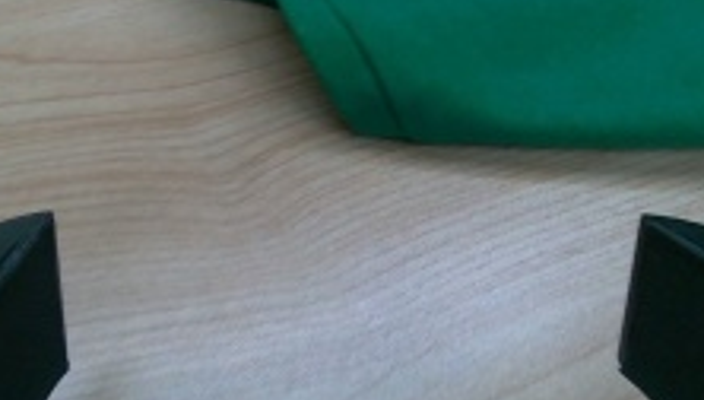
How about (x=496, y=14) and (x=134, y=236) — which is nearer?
(x=134, y=236)

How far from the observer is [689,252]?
8.6 centimetres

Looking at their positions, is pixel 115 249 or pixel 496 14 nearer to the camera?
pixel 115 249

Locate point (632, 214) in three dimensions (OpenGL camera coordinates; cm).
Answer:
(5.9, -0.3, -15.4)

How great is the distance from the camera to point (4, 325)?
0.241ft

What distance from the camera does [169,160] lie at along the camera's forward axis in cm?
14.2

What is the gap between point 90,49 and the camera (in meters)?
0.154

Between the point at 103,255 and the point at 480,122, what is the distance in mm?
82

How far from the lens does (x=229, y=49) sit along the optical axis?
0.160 metres

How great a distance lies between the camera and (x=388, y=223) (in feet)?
0.468

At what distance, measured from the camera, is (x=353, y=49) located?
148mm

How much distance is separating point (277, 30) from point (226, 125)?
0.031 meters

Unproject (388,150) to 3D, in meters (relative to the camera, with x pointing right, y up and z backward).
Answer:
(0.007, 0.011, -0.152)

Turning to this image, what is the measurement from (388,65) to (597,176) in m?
0.053

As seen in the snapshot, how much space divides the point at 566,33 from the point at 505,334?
0.237 feet

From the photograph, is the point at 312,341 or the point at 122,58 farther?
the point at 122,58

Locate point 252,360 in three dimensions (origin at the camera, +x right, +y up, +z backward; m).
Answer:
(-0.018, -0.029, -0.123)

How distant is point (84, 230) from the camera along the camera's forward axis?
13.1cm

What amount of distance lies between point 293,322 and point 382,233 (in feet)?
0.088

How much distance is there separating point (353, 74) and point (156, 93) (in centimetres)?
4.4

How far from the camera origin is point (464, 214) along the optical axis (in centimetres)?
14.7
